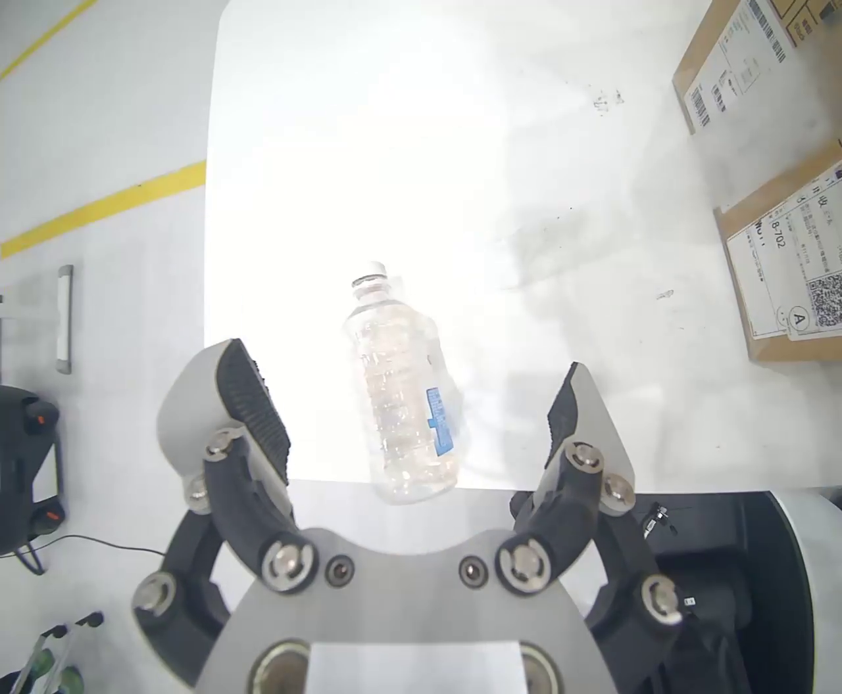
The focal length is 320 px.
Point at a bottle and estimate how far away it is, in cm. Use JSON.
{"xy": [404, 420], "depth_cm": 22.2}
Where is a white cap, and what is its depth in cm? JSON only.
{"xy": [370, 268], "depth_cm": 24.6}
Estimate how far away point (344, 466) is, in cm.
29.1
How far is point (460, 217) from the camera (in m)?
0.28
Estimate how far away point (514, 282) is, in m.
0.26
